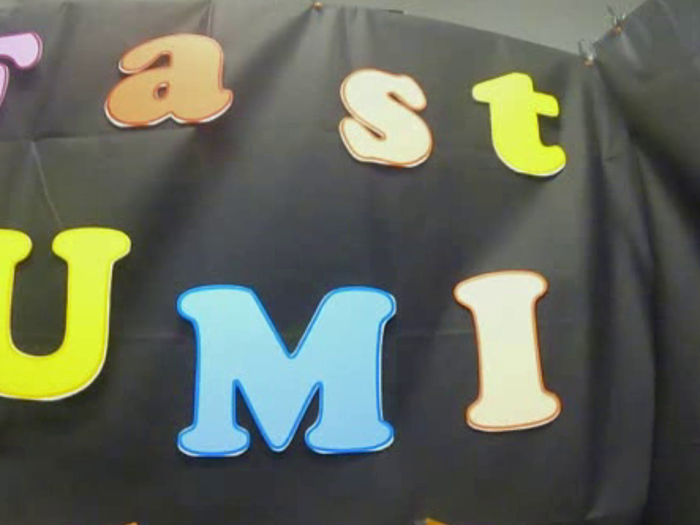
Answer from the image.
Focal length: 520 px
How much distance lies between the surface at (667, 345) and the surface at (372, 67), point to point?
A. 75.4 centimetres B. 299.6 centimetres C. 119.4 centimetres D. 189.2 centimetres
A.

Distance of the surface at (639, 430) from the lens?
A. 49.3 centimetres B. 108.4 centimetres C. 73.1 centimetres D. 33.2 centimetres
C.

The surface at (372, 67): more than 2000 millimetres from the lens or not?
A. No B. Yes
A.

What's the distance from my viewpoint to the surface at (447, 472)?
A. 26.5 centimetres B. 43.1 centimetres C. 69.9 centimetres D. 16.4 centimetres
C.

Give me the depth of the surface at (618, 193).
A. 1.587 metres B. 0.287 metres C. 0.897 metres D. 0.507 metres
C.

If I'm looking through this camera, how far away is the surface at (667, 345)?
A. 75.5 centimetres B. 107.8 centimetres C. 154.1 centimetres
A.

